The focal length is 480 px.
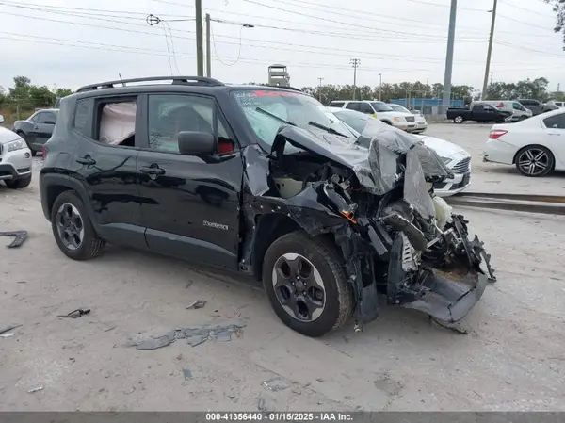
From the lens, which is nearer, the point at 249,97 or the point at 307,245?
the point at 307,245

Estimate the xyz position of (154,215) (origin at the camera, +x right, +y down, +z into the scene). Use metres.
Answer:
(-1.16, 0.03, 4.31)

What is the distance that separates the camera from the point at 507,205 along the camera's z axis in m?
7.34

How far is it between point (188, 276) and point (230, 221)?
4.25ft

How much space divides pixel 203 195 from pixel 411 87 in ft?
228

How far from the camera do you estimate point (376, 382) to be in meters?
3.02

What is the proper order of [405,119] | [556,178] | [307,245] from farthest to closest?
[405,119], [556,178], [307,245]

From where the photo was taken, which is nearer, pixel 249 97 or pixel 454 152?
pixel 249 97

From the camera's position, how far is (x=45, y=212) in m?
5.48

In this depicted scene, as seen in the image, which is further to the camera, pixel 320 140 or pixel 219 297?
pixel 219 297

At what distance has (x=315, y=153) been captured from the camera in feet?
11.1

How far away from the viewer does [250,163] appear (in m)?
3.64

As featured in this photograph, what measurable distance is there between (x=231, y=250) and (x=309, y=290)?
0.77m

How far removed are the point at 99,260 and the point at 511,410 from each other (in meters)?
4.27

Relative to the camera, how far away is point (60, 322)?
3.86m

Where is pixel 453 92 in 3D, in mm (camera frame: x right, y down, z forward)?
(23063, -16011, 64188)

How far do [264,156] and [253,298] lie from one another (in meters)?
1.35

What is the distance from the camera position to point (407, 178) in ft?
11.3

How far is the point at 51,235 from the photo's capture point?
251 inches

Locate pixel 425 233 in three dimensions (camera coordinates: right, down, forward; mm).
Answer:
(1083, 164, 3611)

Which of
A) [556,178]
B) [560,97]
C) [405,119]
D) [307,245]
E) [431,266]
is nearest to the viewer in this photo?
[307,245]

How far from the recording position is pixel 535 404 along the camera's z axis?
2770 mm

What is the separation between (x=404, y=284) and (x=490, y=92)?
80707mm
